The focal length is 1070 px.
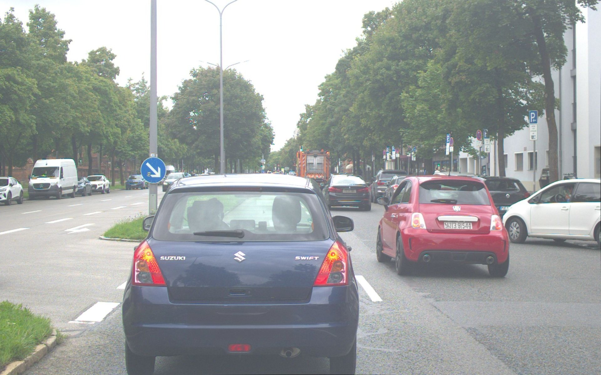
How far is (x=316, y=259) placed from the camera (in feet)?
23.7

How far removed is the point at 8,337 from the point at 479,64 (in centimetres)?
3187

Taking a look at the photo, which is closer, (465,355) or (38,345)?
(38,345)

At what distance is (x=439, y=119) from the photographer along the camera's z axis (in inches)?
2016

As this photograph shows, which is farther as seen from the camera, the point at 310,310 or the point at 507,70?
the point at 507,70

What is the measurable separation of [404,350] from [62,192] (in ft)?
200

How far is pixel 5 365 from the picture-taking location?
751 cm

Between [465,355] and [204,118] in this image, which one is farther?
[204,118]

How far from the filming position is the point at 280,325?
7.23m

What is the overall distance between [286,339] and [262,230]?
803 millimetres

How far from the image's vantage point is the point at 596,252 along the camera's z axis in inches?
846

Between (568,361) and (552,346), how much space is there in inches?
23.8

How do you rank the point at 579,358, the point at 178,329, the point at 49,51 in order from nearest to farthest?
the point at 178,329
the point at 579,358
the point at 49,51

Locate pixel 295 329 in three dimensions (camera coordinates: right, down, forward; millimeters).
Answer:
(-23, 951, 7043)

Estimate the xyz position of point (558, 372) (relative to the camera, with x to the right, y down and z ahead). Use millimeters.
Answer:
(2029, 1461, 8366)

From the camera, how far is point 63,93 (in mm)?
71183

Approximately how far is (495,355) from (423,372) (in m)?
1.12

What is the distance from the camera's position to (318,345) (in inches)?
282

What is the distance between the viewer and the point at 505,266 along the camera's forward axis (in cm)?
1462

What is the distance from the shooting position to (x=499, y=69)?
34.8 metres

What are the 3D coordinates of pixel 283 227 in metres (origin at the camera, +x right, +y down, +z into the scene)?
(-0.10, 0.30, 7.60)

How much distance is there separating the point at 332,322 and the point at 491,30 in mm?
25779

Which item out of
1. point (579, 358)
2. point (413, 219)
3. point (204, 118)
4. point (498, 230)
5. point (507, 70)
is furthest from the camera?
point (204, 118)
